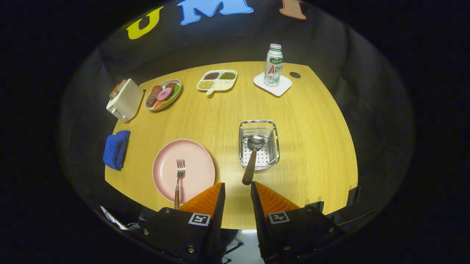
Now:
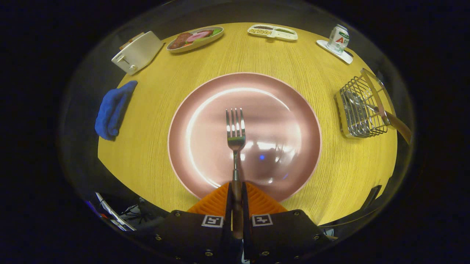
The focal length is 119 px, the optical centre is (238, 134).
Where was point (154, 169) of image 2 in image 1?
[147, 187]
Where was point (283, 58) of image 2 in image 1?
[213, 114]
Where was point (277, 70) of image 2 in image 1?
[205, 128]
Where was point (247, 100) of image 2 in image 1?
[185, 153]
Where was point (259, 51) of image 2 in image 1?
[199, 111]
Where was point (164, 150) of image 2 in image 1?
[152, 177]
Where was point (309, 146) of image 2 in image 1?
[213, 176]
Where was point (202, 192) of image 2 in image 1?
[167, 197]
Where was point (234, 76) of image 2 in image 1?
[177, 140]
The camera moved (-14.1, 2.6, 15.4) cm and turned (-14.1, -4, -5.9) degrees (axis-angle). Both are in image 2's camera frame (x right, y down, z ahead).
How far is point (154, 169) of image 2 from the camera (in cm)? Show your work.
Match in image 1: (147, 187)
Lens distortion: too large to triangulate
Estimated depth ≈ 16.3 cm
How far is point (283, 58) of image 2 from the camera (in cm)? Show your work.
Match in image 1: (213, 114)
Lens distortion: too large to triangulate
Estimated depth ≈ 19.5 cm
